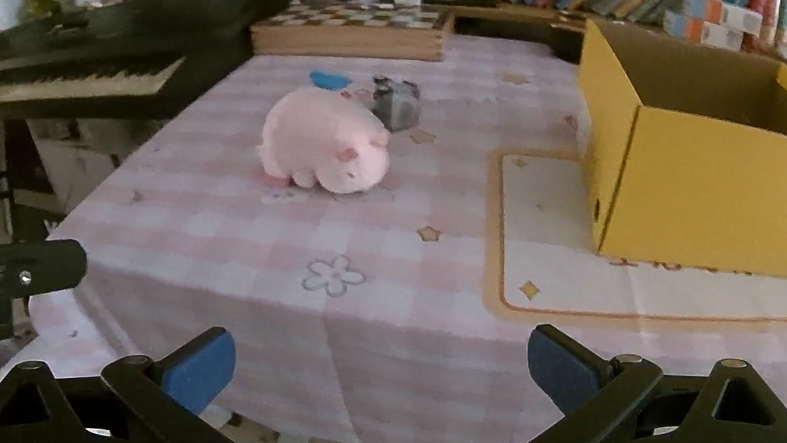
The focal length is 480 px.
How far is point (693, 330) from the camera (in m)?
0.259
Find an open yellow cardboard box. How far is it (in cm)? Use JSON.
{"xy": [722, 163], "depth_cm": 24.8}
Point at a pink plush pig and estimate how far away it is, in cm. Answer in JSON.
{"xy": [322, 150], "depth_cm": 35.7}
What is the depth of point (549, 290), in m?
0.296
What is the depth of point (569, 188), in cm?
38.5
